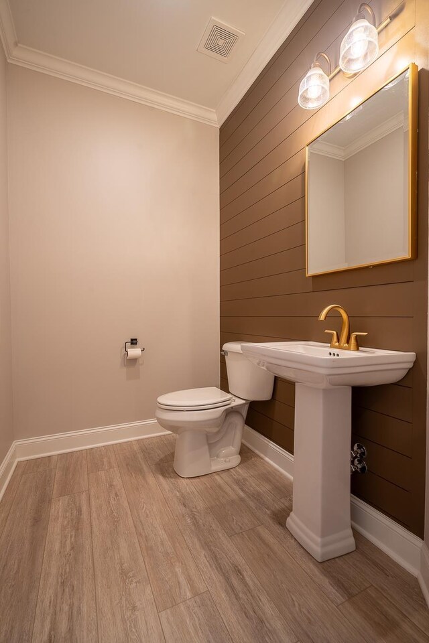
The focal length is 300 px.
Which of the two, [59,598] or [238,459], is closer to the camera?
[59,598]

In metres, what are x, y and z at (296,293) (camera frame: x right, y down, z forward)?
(0.48, -0.16, 1.76)

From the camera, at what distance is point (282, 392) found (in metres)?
1.89

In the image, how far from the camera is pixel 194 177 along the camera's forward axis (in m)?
2.59

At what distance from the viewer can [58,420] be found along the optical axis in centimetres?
214

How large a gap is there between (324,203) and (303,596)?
168 centimetres

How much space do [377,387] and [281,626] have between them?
908mm

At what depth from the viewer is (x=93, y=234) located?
223 centimetres

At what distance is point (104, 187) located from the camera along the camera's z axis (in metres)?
2.25

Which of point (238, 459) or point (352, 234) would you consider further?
point (238, 459)

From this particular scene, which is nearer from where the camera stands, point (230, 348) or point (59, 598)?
point (59, 598)

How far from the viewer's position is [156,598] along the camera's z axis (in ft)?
3.40

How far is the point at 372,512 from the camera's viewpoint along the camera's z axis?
51.1 inches

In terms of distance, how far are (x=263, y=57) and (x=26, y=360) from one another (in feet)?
8.57

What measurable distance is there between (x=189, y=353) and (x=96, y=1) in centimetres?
233

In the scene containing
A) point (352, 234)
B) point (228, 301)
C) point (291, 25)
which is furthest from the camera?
point (228, 301)

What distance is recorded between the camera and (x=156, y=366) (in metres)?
2.46

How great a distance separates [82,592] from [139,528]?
0.34 m

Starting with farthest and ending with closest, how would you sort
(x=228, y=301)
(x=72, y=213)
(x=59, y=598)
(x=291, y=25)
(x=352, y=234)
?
(x=228, y=301)
(x=72, y=213)
(x=291, y=25)
(x=352, y=234)
(x=59, y=598)

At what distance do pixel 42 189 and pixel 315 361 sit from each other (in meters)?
2.14

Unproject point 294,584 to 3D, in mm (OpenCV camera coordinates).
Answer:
(291, 955, 1080)

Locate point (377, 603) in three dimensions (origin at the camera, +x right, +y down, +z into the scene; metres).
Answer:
(0.55, 0.96, 1.01)

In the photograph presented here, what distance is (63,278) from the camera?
7.03ft
